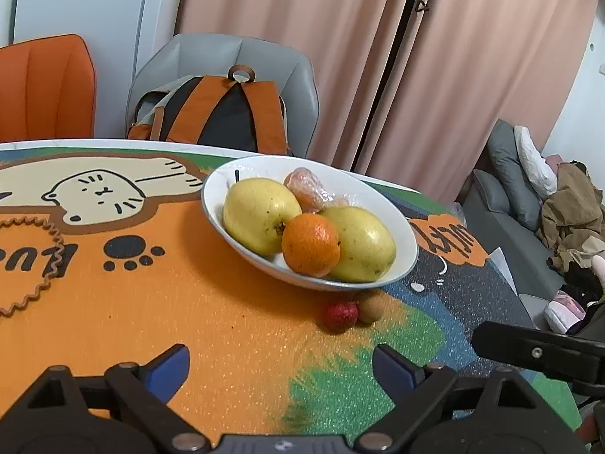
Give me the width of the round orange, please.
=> Something like 39 mm.
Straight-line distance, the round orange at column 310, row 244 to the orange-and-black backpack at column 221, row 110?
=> Just about 541 mm.
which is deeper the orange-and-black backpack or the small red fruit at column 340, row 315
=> The orange-and-black backpack is deeper.
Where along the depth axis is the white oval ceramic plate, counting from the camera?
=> I'd say 285 mm.
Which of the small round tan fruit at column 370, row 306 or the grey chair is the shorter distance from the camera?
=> It looks like the small round tan fruit is nearer.
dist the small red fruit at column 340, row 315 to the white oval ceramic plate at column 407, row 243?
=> Around 115 mm, point to point.
